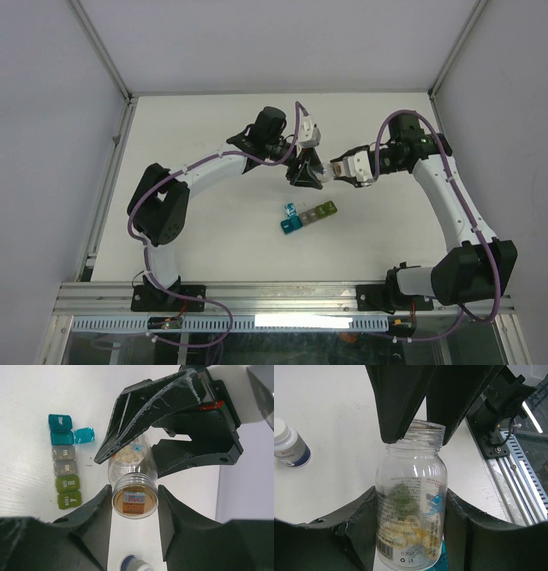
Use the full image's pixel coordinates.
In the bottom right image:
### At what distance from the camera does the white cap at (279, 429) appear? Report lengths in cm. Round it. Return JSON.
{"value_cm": 24}

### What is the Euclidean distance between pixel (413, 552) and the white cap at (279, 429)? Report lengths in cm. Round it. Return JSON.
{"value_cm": 26}

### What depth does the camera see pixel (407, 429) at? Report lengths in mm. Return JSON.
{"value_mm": 90}

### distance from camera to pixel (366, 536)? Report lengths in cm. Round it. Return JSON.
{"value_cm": 10}

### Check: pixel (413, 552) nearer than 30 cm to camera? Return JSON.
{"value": true}

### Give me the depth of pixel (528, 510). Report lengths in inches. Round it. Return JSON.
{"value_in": 14}

